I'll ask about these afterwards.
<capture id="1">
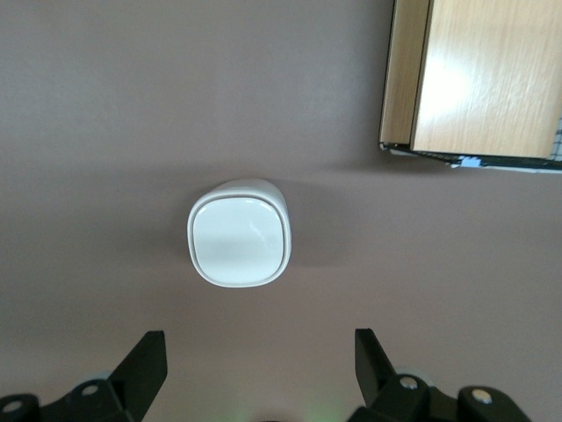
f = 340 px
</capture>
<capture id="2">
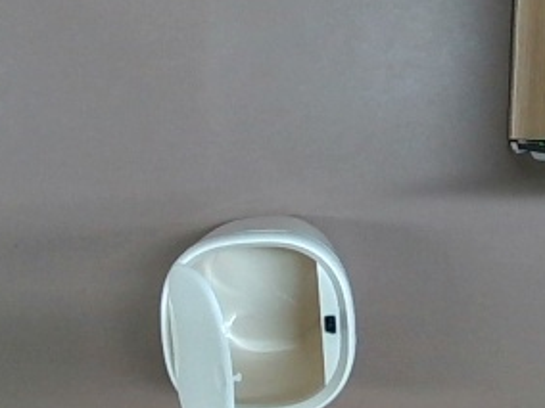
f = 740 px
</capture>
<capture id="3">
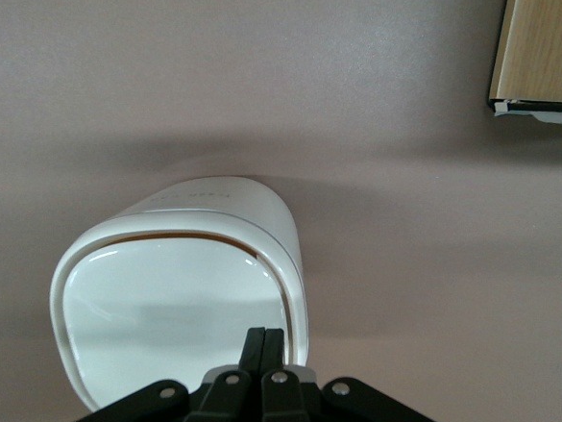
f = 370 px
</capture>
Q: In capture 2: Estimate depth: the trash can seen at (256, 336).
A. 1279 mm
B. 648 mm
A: B.
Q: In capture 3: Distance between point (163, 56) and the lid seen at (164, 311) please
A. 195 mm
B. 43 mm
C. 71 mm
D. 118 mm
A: A.
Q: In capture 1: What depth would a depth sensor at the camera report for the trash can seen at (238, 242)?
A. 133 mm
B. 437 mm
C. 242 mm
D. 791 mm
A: B.
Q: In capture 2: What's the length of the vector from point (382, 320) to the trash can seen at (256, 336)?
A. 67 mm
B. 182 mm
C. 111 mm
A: C.
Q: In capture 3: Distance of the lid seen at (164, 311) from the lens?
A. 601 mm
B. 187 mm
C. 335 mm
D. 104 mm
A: B.
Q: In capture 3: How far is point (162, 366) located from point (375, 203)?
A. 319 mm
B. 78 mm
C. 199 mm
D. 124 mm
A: C.
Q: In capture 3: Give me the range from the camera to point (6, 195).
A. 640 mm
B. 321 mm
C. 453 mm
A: B.
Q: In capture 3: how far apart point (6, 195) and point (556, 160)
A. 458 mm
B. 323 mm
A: A.
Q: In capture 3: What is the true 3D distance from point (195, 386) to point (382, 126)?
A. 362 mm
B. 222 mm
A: B.
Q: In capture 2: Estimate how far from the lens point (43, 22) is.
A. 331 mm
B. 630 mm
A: B.
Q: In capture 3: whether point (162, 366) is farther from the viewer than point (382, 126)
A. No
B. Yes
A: A.
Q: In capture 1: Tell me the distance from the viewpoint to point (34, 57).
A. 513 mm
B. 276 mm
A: A.
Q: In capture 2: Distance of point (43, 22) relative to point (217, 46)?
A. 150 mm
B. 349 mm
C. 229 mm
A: A.
